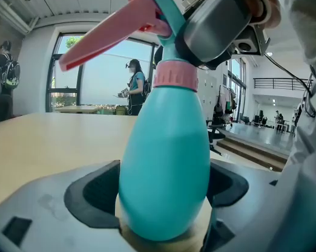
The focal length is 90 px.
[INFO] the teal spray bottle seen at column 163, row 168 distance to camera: 0.07 m
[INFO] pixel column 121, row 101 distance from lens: 2.10 m
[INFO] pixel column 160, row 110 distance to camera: 0.07 m
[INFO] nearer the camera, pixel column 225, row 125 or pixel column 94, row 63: pixel column 94, row 63
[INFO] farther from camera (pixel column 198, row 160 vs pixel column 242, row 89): pixel column 242, row 89
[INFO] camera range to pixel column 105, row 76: 1.80 m
